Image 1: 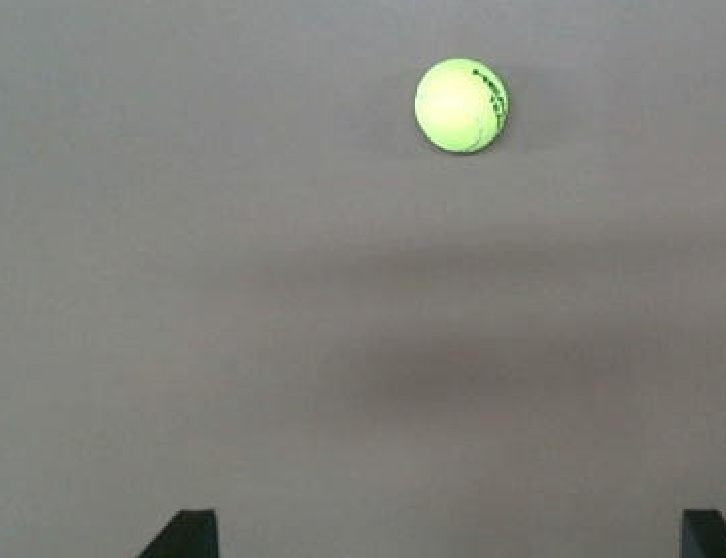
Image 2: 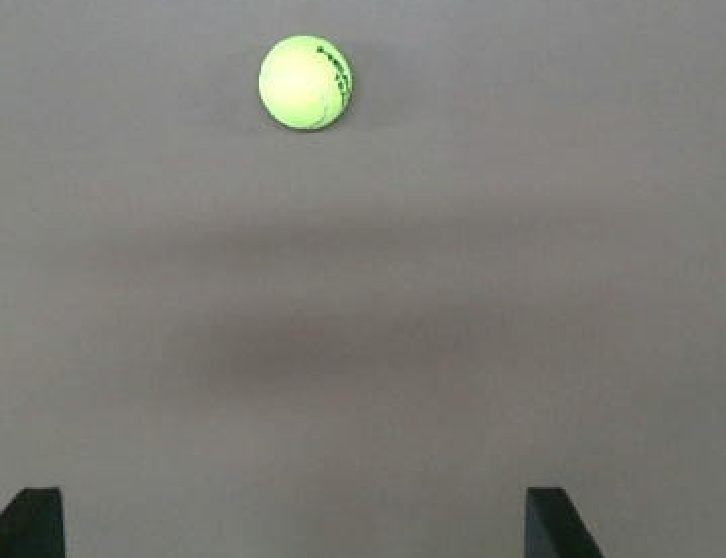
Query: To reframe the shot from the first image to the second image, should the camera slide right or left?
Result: right
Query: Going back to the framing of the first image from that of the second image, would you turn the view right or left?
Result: left
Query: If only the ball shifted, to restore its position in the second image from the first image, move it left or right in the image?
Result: left
